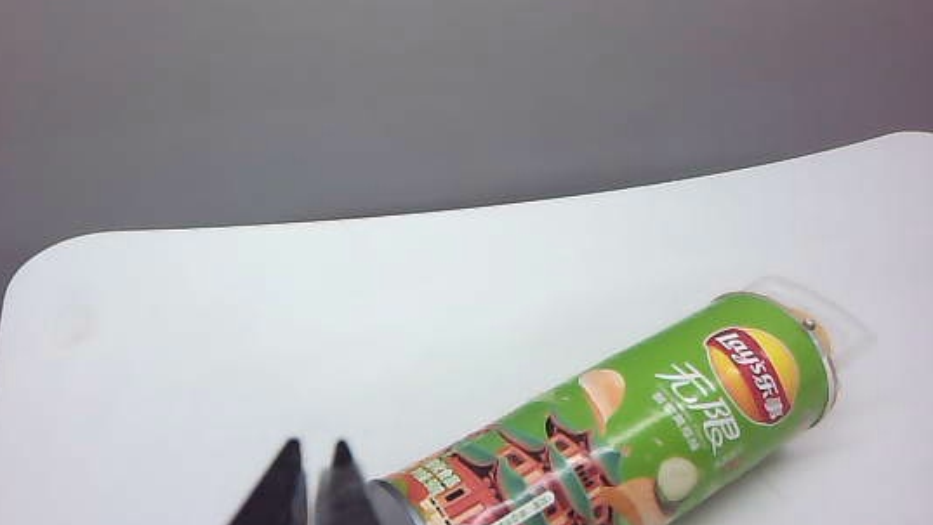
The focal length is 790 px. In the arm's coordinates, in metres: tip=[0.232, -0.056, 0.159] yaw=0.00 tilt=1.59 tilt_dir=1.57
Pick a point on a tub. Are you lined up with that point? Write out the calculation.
Tub: pixel (638, 431)
Spot straight below the gripper: below the picture
Error right in the picture: about 0.100 m
Error up in the picture: about 0.145 m
Picture right, in the arm's axes = (cos(yaw), sin(yaw)) = (cos(0.00), sin(0.00)) = (1.000, 0.000)
Picture up, in the arm's axes = (-sin(yaw), cos(yaw)) = (0.000, 1.000)
Move = error right * picture right + error up * picture up = 0.100 * (1.000, 0.000) + 0.145 * (0.000, 1.000) = (0.100, 0.145) m
Target = tip + move = (0.232, -0.056) + (0.100, 0.145) = (0.332, 0.089) m
Distance to move = sqrt(0.100^2 + 0.145^2) = 0.176 m
Lined up (within 0.02 m)? 0.176 >= 0.02, so no
